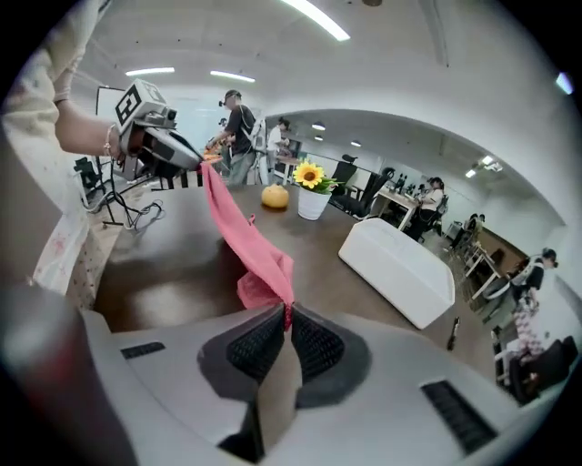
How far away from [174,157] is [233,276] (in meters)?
0.208

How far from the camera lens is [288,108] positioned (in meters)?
3.311

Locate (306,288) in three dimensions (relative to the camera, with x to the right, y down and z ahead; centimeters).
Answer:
(2.8, 9.2, 23.2)

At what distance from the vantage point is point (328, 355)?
2.55 inches

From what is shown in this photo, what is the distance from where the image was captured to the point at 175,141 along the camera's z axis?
0.480ft

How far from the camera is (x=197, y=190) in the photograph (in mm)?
493

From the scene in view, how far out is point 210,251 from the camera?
9.90 inches

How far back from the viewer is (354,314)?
0.203m

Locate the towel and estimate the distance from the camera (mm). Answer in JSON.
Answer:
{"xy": [245, 241], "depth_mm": 157}

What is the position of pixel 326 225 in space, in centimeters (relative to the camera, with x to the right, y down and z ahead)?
(12.3, -4.0, 46.0)

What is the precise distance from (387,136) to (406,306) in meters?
5.005

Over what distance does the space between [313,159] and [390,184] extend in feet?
6.391

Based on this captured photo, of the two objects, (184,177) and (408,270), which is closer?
(408,270)

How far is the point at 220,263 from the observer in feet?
0.771

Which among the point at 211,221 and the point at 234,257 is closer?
the point at 234,257

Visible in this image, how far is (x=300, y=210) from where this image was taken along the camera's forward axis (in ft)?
1.522

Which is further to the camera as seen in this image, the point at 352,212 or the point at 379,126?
the point at 379,126

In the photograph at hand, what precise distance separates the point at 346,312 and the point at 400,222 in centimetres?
409.5
